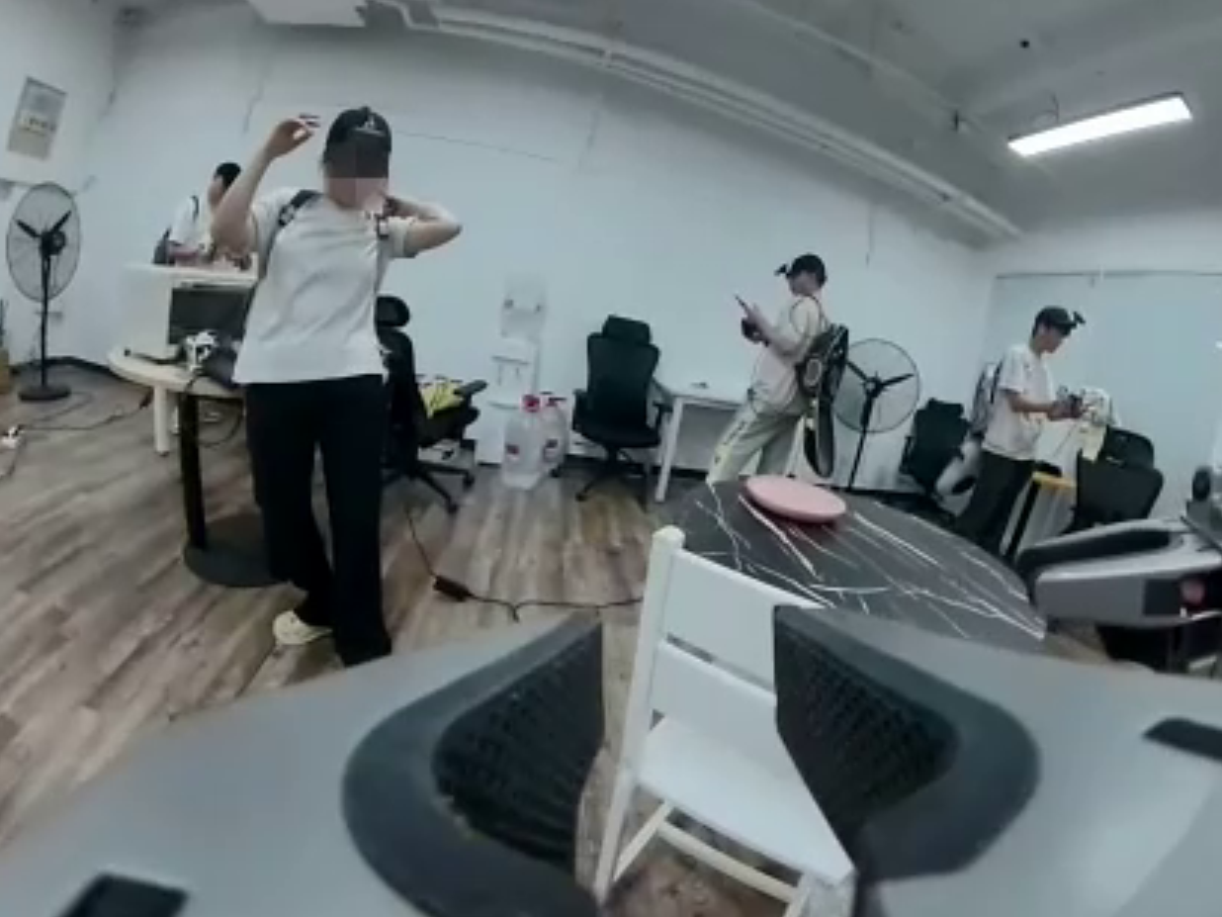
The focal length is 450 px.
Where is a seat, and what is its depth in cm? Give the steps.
Pixel: (615, 413)
Endpoints: (577, 404), (662, 419)
Size in the image = sqrt((662 - 577)^2 + (419 - 404)^2) = 86 px
True size ≈ 57.7 cm
Distance from the camera = focal length * true size / size in the image = 450 * 57.7 / 86 = 301.9 cm
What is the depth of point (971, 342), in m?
3.855
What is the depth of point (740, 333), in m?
3.278
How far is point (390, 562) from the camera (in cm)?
149.9
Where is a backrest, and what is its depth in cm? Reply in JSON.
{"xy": [728, 639], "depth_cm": 43.5}
